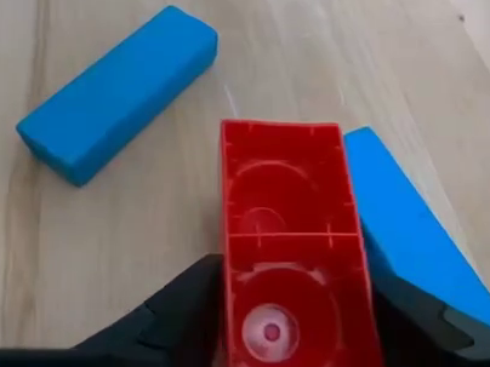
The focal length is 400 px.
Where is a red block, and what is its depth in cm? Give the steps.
Position in the image: (302, 338)
Opposite edges: (225, 257), (364, 251)
Size in the image = √((364 − 225)² + (257 − 251)²) = 139 px
Actual size ≈ 3.1 cm
Distance from the camera = focal length × actual size ÷ size in the image = 400 × 3.1 ÷ 139 = 8.9 cm
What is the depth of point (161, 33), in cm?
14.3
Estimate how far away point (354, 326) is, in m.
0.08
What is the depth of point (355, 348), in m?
0.08
